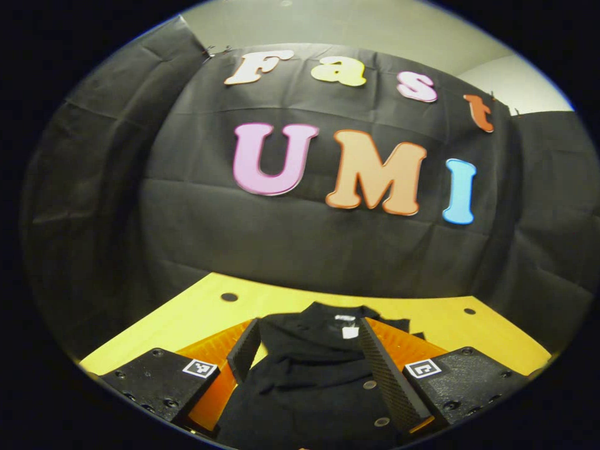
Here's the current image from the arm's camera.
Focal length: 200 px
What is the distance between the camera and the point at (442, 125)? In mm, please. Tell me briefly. Depth: 559 millimetres.
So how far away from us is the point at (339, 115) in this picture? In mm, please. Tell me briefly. Estimated at 600 millimetres.
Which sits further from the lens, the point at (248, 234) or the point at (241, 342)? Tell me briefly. the point at (248, 234)
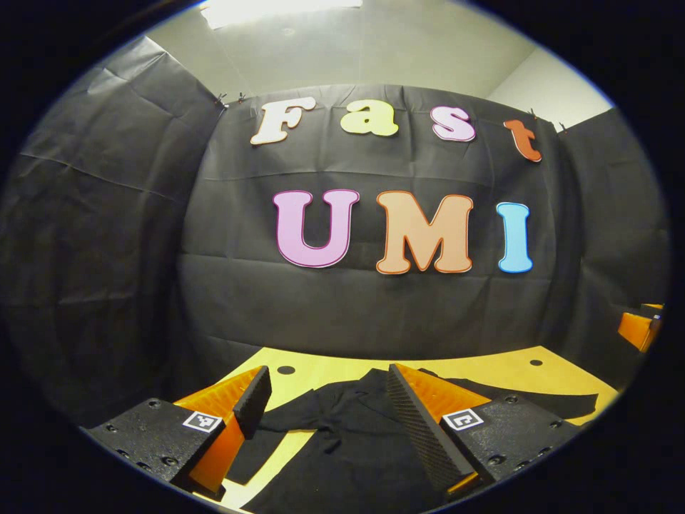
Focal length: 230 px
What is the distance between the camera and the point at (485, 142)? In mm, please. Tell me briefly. Depth: 681 millimetres.
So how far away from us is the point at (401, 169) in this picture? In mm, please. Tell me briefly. Estimated at 720 millimetres.
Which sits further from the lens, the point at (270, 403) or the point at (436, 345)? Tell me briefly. the point at (436, 345)
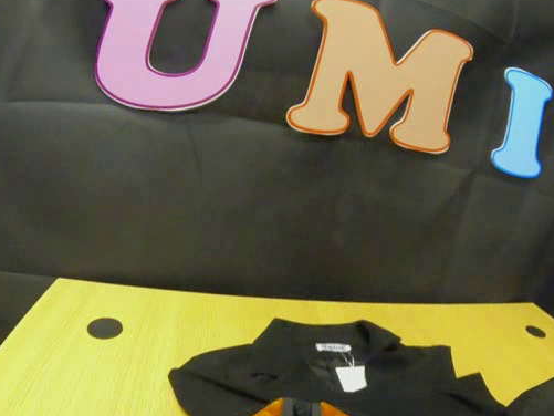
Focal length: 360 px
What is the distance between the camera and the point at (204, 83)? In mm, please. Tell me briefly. Depth: 541 millimetres.
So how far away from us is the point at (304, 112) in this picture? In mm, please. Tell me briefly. Estimated at 572 millimetres.
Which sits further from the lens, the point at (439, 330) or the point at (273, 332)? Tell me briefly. the point at (439, 330)
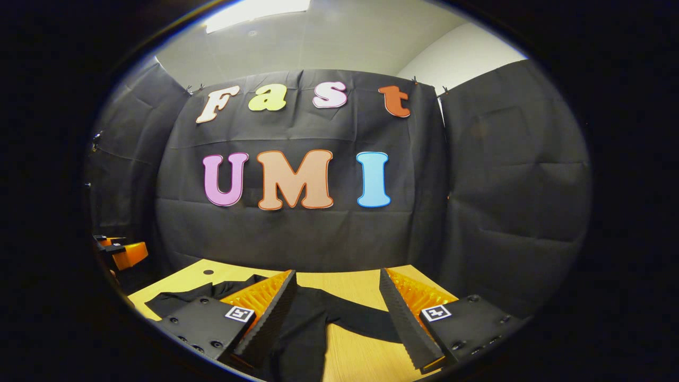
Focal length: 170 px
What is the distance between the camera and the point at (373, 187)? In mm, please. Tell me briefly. Depth: 789 millimetres.
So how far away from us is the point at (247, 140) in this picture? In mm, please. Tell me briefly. Estimated at 750 millimetres.
